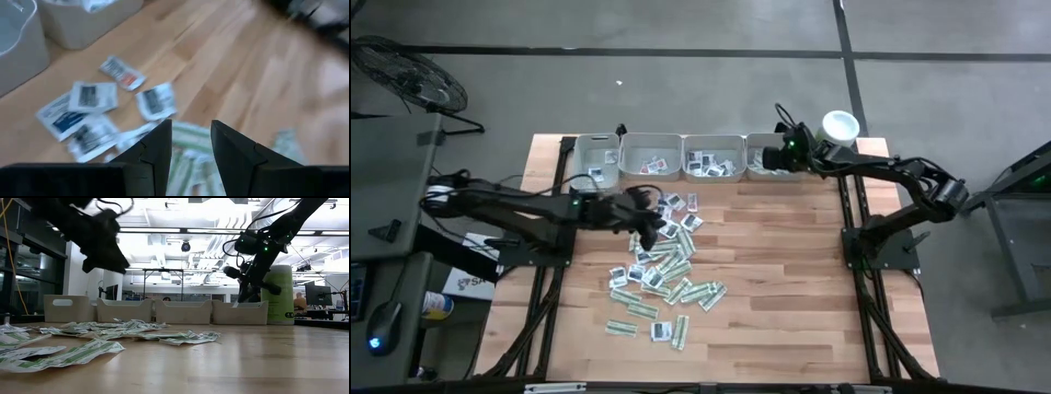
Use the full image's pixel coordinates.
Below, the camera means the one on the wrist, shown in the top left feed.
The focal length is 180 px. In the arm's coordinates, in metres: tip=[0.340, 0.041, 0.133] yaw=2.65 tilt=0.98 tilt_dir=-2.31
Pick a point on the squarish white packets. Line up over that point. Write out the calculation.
Squarish white packets: at (93, 96)
Going straight down, the gripper lands at: (149, 171)
Error right in the image ≈ -0.082 m
Error up in the image ≈ 0.085 m
Image right, in the arm's axes = (cos(yaw), sin(yaw)) = (cos(2.65), sin(2.65)) = (-0.882, 0.472)
Image up, in the arm's axes = (-sin(yaw), cos(yaw)) = (-0.472, -0.882)
Move = error right × image right + error up × image up = -0.082 × (-0.882, 0.472) + 0.085 × (-0.472, -0.882) = (0.032, -0.114) m
Goal = tip + move = (0.340, 0.041) + (0.032, -0.114) = (0.372, -0.073) m
Distance to move = √(0.032² + (-0.114)²) = 0.118 m
Already lined up (within 0.02 m)? 0.118 ≥ 0.02, so no
